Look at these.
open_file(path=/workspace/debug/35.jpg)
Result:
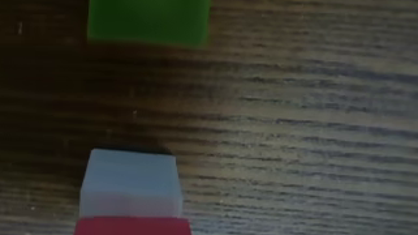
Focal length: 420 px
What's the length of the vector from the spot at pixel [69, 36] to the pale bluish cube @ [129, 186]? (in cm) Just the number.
4
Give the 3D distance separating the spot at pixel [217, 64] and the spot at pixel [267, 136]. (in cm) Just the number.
3
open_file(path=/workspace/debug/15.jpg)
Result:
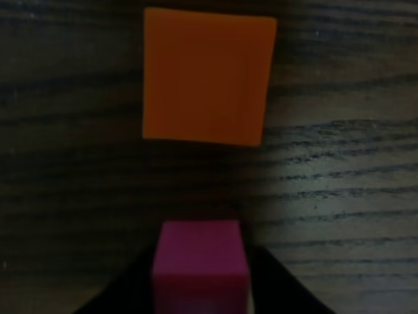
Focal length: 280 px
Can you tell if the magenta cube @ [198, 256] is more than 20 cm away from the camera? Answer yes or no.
no
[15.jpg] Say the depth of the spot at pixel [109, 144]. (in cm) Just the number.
9
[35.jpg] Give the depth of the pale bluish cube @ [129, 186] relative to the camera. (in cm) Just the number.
11
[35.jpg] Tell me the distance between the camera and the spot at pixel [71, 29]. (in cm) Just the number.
11
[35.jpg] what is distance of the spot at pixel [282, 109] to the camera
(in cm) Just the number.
13
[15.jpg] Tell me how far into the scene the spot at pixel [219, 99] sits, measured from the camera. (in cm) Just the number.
7
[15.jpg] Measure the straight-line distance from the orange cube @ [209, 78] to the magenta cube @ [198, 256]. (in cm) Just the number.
5
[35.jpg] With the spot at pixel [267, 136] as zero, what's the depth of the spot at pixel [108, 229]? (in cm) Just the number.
-4
